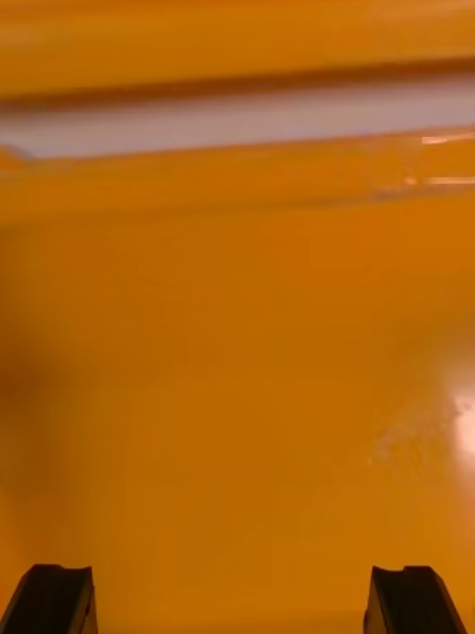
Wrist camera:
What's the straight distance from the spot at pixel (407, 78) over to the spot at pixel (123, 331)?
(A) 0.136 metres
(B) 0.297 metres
A
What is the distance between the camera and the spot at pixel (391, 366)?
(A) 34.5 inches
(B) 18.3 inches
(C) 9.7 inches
C
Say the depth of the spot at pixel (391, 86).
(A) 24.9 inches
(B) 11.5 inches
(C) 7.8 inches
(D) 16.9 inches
C
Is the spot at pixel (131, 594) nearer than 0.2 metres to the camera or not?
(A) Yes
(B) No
B
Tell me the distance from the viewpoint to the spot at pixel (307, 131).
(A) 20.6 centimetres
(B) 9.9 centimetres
A
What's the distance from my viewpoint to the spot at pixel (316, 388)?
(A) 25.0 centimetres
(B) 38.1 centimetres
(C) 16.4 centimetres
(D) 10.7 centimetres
A
